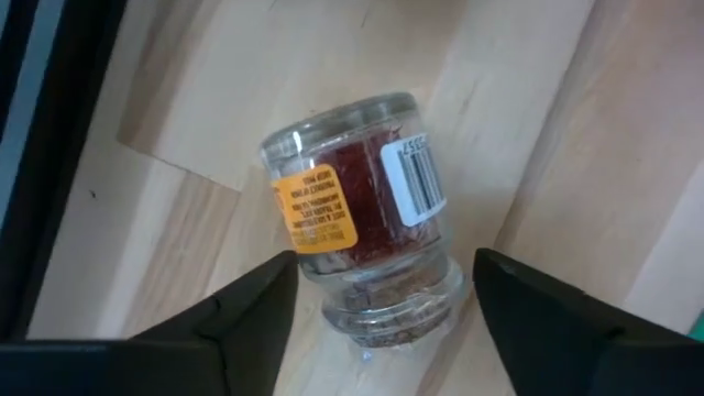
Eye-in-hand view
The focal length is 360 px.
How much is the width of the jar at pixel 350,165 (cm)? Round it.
Around 4 centimeters

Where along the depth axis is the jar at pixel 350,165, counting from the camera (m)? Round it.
Around 0.07 meters

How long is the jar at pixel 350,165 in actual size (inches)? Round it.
Around 2 inches

